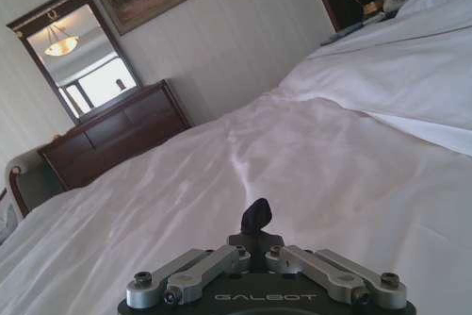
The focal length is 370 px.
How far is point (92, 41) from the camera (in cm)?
308.8
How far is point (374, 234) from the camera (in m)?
0.314
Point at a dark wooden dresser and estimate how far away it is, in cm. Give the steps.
Location: (148, 118)
Edges: (54, 169), (175, 100)
Size in pixels = √((175 - 54)² + (169 - 100)²) = 139 px
True size ≈ 109.0 cm
Depth = focal length · true size / size in pixels = 370 · 109.0 / 139 = 290.1 cm
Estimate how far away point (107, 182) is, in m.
1.234
